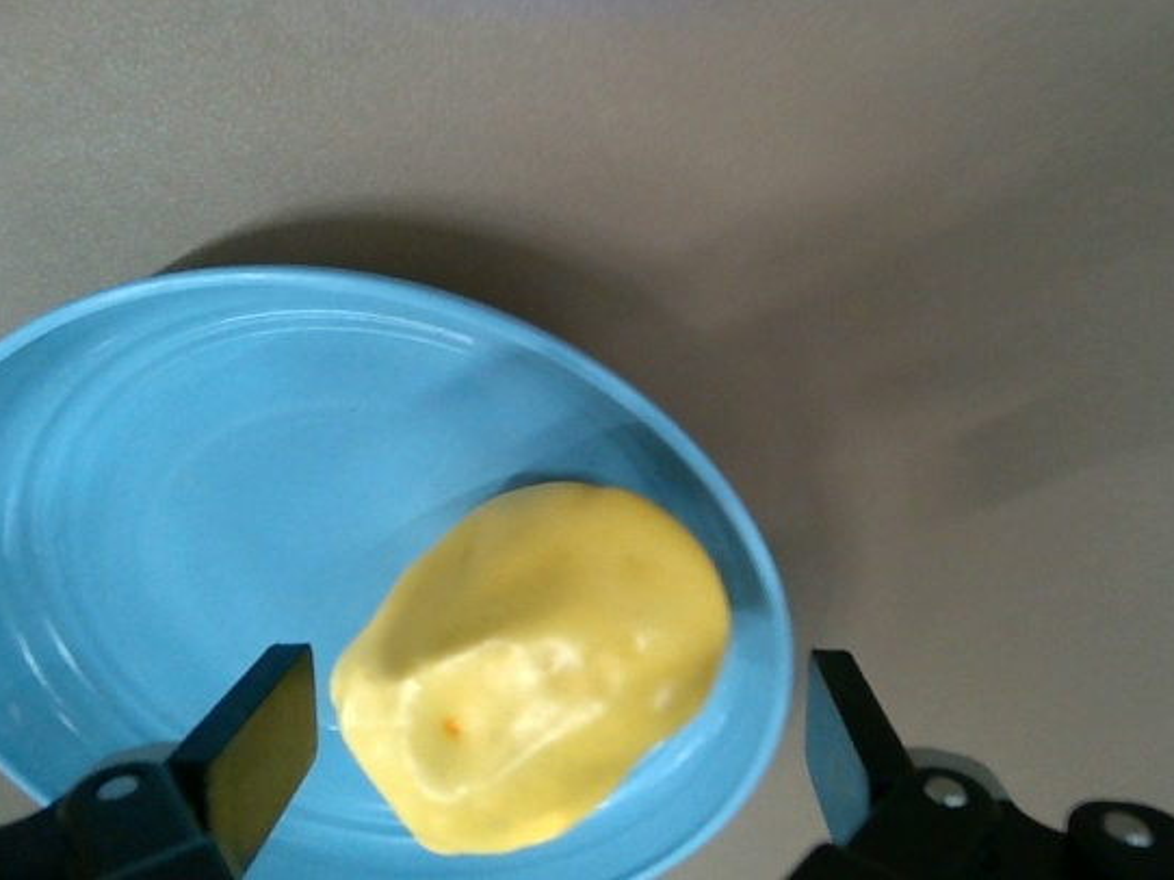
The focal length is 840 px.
For a two-finger grasp, how wide is the potato located at column 531, row 664?
a) 0.084 m
b) 0.053 m
a
